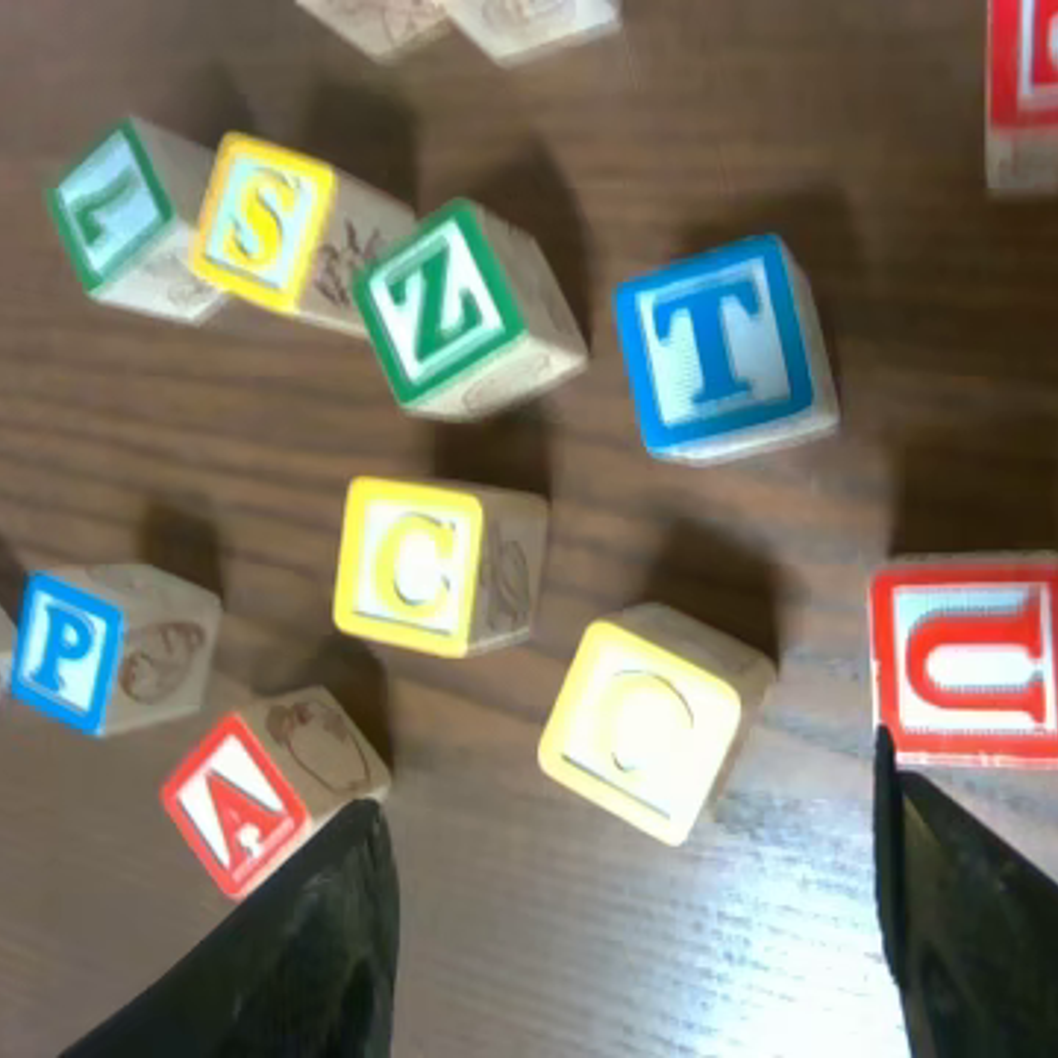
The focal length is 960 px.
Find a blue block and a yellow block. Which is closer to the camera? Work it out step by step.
Blue block: at (72, 633), depth ≈ 21.2 cm
Yellow block: at (409, 524), depth ≈ 18.0 cm
Depths: 18.0 < 21.2
Closer to the camera: yellow block
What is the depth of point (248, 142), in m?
0.192
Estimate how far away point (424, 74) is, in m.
0.213
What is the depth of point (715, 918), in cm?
19.1
